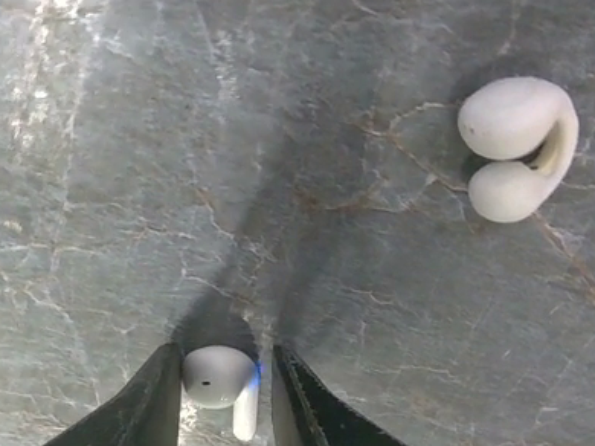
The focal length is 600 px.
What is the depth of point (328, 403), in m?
0.103
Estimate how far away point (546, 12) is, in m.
0.110
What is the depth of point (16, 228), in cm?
13.9
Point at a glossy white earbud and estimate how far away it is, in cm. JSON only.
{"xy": [513, 115], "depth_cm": 10.7}
